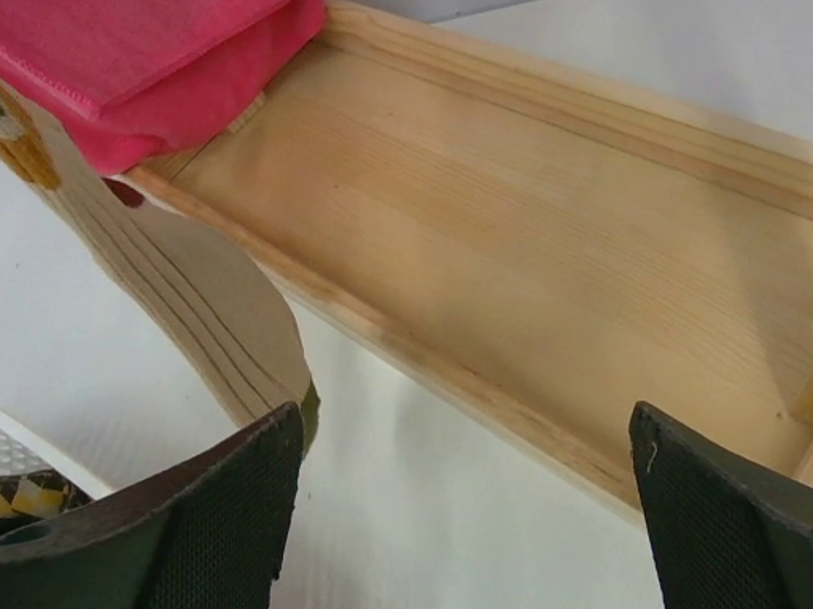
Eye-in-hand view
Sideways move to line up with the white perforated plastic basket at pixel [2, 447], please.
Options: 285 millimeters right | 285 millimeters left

285 millimeters left

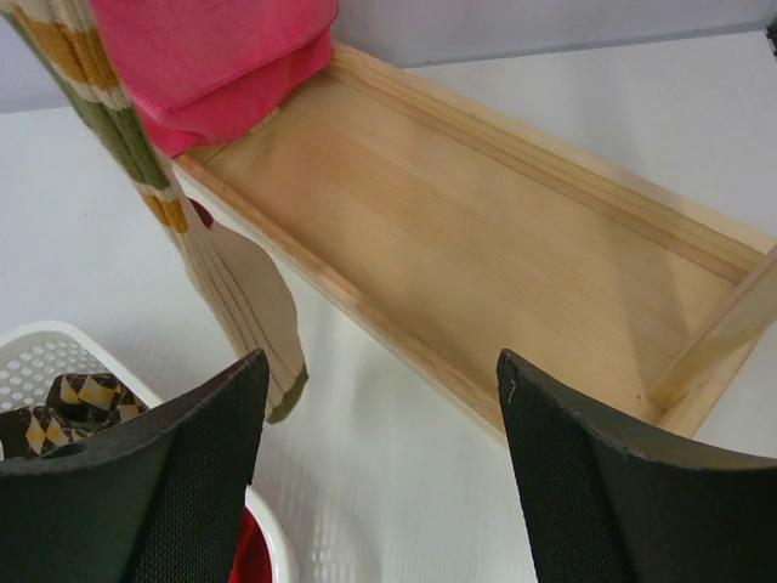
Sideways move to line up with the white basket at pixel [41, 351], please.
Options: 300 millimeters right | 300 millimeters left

300 millimeters left

